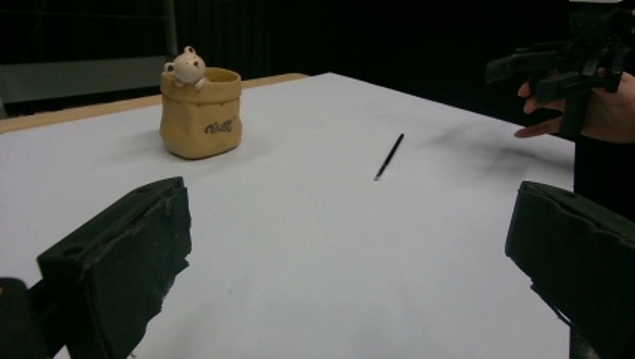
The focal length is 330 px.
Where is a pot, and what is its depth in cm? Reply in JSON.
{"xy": [202, 112], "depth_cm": 31.4}
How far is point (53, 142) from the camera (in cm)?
32.8
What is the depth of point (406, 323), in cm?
19.5
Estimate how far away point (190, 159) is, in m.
0.334
